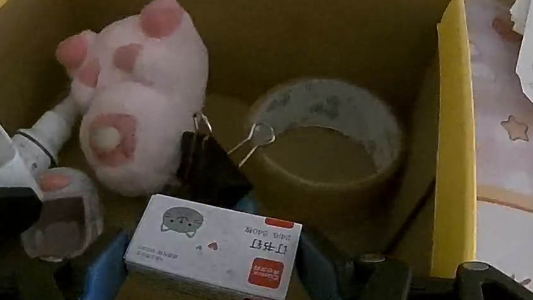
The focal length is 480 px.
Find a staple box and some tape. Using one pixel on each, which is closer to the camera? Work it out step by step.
Staple box: pixel (211, 255), depth ≈ 13.7 cm
Tape: pixel (326, 134), depth ≈ 28.9 cm
Depths: 13.7 < 28.9
Closer to the camera: staple box
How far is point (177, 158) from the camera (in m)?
0.239
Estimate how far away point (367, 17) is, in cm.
23.4
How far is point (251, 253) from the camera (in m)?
0.137
